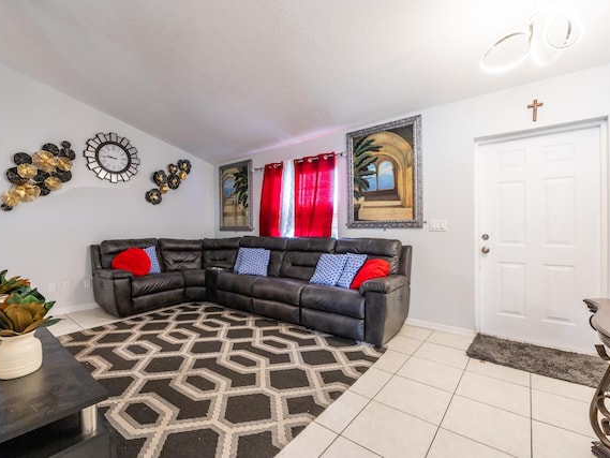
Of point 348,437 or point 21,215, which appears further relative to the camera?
point 21,215

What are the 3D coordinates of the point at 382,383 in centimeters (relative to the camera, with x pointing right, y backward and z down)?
(53, -197, 106)

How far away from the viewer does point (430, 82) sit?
263cm

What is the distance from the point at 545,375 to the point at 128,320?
12.8 feet

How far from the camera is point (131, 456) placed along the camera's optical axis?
51.1 inches

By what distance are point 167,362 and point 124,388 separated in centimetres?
39

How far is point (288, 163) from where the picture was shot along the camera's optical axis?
167 inches

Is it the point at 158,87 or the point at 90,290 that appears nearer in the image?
the point at 158,87

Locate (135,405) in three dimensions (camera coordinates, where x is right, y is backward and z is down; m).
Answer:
(-1.01, -1.67, 1.05)

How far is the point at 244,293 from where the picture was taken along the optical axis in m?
3.41

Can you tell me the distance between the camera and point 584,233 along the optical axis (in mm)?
2411

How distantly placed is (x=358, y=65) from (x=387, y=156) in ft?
3.62

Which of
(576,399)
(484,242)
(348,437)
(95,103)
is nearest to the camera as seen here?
(348,437)

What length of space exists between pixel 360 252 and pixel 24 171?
4007 millimetres

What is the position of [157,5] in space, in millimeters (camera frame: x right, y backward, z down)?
(-1142, -2166, -1719)

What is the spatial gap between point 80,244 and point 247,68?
3.17 m

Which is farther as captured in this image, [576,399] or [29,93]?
[29,93]

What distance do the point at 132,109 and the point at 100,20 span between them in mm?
1475

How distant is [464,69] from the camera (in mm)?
2433

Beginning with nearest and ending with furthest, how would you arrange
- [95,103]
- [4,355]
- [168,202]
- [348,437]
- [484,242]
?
[4,355], [348,437], [484,242], [95,103], [168,202]

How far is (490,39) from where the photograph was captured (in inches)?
82.7

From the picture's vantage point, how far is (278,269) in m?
3.82

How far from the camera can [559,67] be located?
2.33 m
